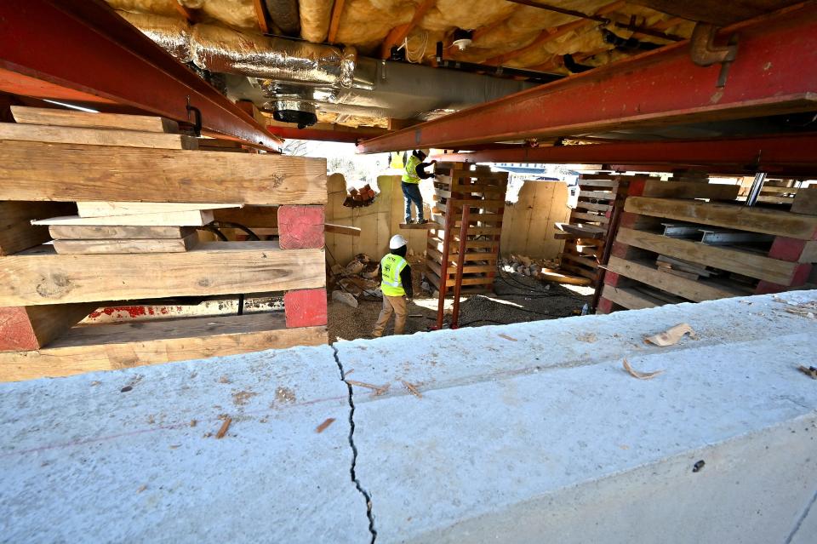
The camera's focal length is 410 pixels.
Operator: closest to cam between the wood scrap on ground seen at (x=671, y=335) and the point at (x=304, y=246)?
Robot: The wood scrap on ground seen at (x=671, y=335).
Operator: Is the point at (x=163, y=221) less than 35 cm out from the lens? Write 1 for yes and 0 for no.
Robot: 0
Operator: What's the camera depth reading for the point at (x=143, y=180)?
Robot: 80.2 cm.
